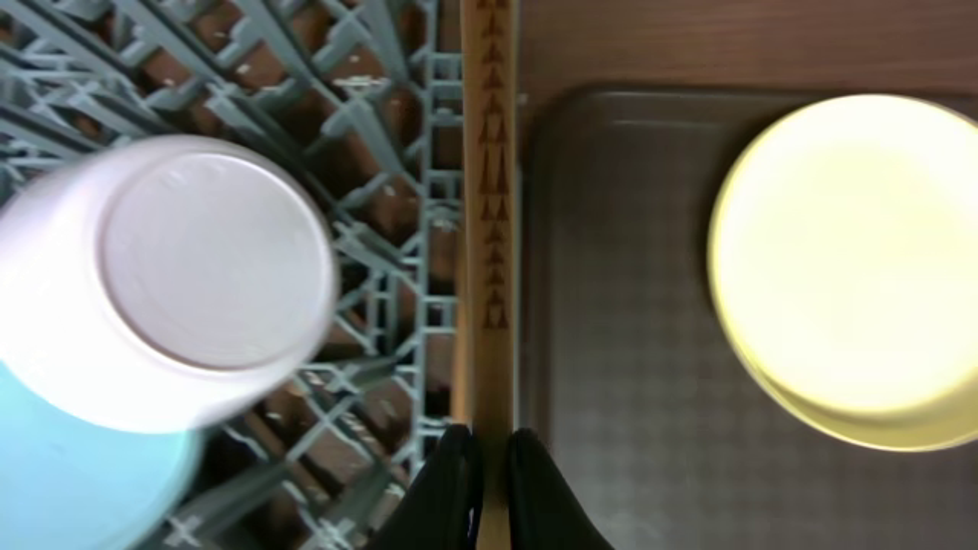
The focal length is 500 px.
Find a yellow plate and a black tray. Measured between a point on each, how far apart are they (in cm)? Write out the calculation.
Yellow plate: pixel (844, 228), depth ≈ 27.6 cm
Black tray: pixel (697, 468), depth ≈ 26.1 cm
Difference across the image ≈ 15.6 cm
Depth difference = 27.6 - 26.1 = 1.5 cm
Straight-line distance = sqrt(difference across the image^2 + depth difference^2) = sqrt(15.6^2 + 1.5^2) = 15.7 cm
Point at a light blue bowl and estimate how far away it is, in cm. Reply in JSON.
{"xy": [93, 480], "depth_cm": 17.7}
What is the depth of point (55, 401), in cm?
16.3
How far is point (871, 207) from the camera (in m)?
0.277
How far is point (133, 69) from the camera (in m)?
0.273
